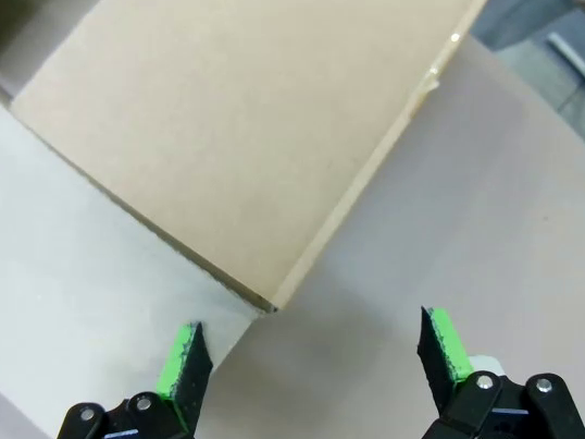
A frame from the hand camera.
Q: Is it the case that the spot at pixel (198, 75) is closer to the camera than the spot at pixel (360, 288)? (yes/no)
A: Yes
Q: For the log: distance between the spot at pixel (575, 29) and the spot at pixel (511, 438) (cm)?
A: ~196 centimeters
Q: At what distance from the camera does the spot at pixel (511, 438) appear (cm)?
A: About 9 centimeters from the camera.
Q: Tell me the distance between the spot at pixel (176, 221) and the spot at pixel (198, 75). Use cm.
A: About 6 centimeters apart.
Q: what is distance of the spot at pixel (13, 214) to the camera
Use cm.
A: Close to 14 centimeters.
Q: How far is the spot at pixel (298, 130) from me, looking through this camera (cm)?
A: That's 15 centimeters.
